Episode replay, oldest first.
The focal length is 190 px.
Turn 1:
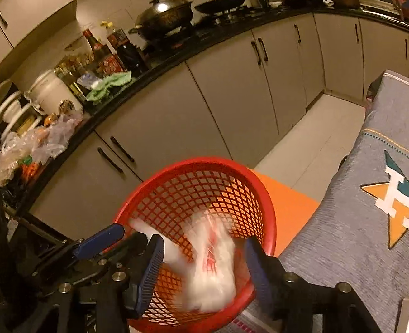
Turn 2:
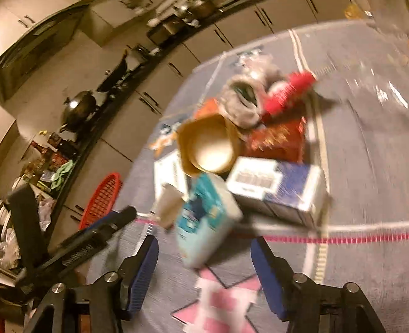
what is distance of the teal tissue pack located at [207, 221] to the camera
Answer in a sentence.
I'd say 0.148 m.
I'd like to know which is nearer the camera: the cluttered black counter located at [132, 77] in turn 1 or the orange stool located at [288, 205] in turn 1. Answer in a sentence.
That's the orange stool.
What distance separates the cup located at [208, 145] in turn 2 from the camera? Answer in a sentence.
I'd say 0.226 m.
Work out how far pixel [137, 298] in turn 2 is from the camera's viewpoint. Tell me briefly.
0.067 m or so.
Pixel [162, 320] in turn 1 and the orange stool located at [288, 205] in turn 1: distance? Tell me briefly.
Estimated: 0.276 m.
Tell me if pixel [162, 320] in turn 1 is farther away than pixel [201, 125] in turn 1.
nope
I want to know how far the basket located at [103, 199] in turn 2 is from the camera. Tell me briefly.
0.491 m from the camera.
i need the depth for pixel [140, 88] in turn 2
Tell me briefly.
Somewhere near 1.107 m.
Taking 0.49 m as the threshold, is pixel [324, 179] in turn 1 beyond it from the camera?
yep
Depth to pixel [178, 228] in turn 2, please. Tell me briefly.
Close to 0.174 m.
